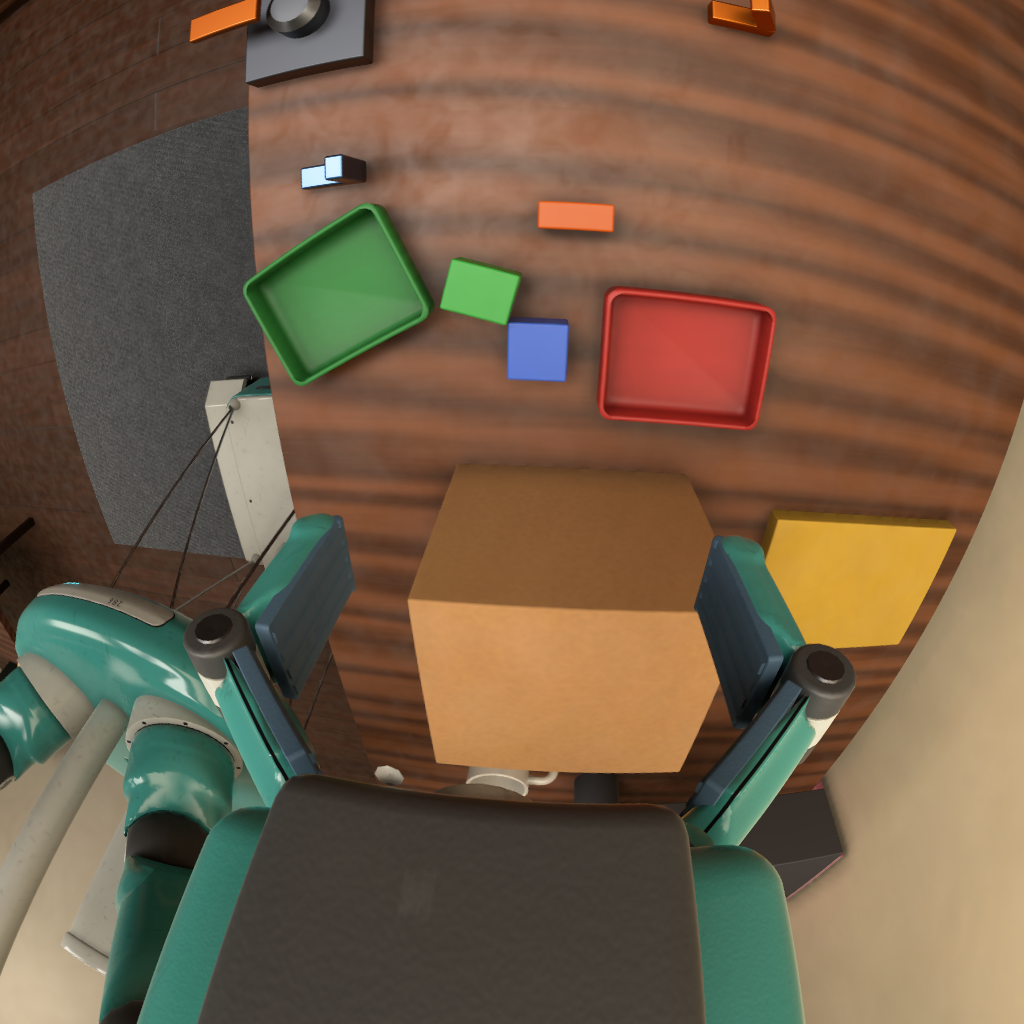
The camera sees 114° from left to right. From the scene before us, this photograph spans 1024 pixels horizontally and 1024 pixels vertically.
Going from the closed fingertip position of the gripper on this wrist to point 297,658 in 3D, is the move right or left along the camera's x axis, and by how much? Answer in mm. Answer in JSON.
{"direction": "left", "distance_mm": 52}

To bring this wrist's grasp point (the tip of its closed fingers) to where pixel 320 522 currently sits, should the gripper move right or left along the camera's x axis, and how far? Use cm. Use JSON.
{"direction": "left", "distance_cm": 5.2}

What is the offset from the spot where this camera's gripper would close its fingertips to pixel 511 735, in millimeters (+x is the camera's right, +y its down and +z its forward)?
(-4, 149, 216)

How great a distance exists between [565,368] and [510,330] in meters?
0.049

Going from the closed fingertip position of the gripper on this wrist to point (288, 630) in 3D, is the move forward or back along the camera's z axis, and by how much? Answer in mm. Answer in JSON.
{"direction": "back", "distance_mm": 33}

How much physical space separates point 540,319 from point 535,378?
4.5 centimetres

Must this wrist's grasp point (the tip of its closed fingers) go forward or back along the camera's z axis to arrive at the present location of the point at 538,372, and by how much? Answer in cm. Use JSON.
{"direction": "forward", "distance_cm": 23.5}

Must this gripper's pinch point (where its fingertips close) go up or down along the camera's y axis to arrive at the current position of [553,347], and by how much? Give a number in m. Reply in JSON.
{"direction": "up", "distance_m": 0.132}

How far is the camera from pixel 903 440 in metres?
0.391

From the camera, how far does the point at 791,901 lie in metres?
0.759

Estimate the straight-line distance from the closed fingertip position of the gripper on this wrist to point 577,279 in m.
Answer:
0.292

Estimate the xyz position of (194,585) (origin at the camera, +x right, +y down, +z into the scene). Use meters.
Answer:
(-1.166, 0.270, 1.639)

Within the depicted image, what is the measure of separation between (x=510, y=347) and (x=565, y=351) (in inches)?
1.57

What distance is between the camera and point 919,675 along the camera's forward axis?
22.69 inches

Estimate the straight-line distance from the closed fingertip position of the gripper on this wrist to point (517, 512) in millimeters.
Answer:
238

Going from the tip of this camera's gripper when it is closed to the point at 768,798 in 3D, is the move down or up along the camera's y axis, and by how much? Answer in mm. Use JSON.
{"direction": "down", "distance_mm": 36}

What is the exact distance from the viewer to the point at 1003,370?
0.336m

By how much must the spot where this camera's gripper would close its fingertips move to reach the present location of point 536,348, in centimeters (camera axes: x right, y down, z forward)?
(1.4, -13.2, 22.5)

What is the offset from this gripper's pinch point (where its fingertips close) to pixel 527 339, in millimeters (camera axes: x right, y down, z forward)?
(8, -137, 222)

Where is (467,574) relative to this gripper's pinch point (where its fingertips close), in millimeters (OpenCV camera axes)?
(-30, 25, 175)
